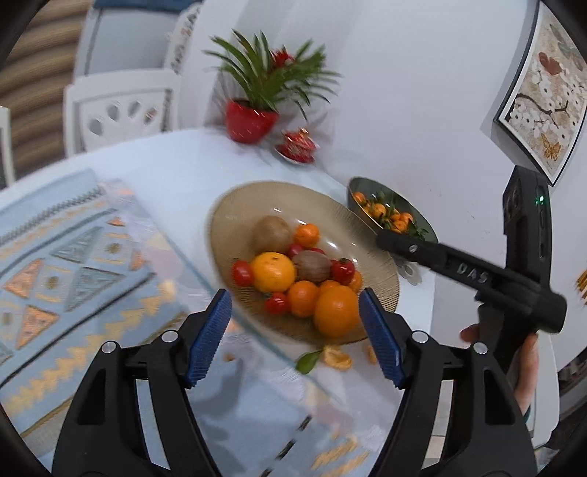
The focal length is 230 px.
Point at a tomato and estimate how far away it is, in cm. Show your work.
Location: (241, 270)
Opposite edges: (242, 260), (242, 286)
Apparent span = 286 - 260 = 26 px
Physical span ≈ 3.0 cm
Depth = focal length × physical span / apparent span = 230 × 3.0 / 26 = 26.5 cm
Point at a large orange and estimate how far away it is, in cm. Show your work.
Location: (302, 295)
Opposite edges: (303, 280), (303, 317)
Apparent span = 317 - 280 = 37 px
Physical span ≈ 4.6 cm
Depth = focal length × physical span / apparent span = 230 × 4.6 / 37 = 28.6 cm
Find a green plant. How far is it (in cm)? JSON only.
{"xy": [272, 78], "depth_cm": 48.3}
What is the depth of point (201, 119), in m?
0.611
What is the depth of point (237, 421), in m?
0.153
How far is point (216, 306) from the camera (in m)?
0.096
